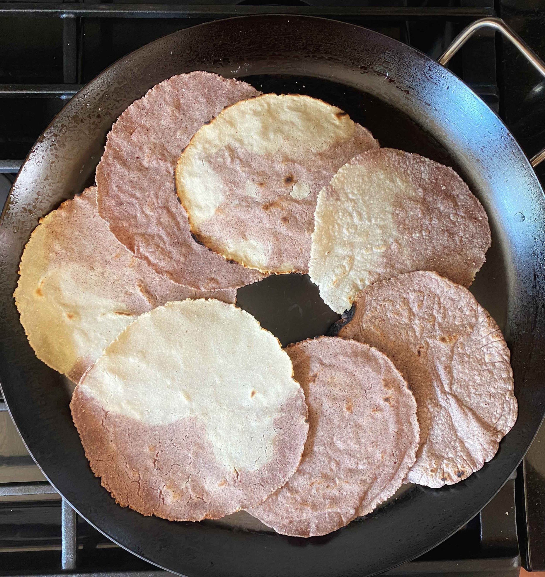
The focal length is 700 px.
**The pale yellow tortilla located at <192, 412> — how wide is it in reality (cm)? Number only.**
14.7

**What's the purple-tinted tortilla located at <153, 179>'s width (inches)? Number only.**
5.1

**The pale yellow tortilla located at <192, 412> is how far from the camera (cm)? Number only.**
45.6

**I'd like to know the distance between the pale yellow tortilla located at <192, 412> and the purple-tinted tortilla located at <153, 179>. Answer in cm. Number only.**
15.5

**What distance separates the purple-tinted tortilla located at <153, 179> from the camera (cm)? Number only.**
46.5

